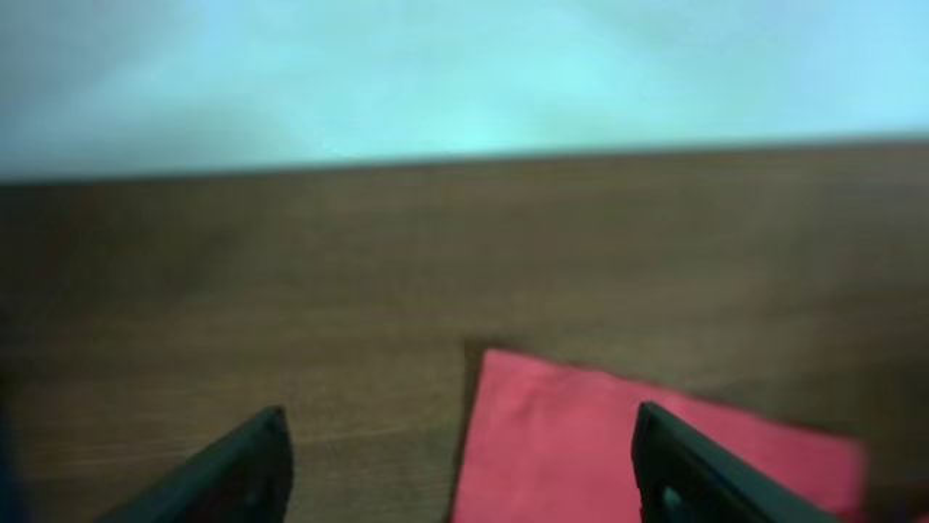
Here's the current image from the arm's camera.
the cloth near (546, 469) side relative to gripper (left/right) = Right
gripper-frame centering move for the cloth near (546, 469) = Right 41 mm, down 126 mm
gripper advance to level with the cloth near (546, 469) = 96 mm
